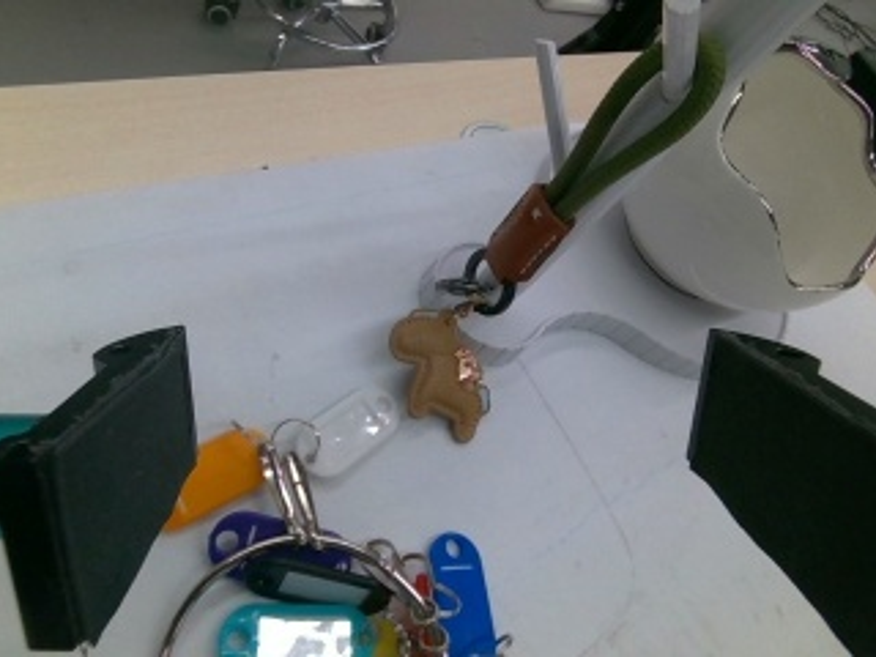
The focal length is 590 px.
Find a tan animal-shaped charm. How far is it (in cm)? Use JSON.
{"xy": [439, 368], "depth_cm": 23.9}
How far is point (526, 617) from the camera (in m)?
0.22
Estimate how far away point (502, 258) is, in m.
0.22
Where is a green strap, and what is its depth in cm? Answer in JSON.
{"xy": [625, 146], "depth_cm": 17.9}
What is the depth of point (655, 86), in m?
0.17
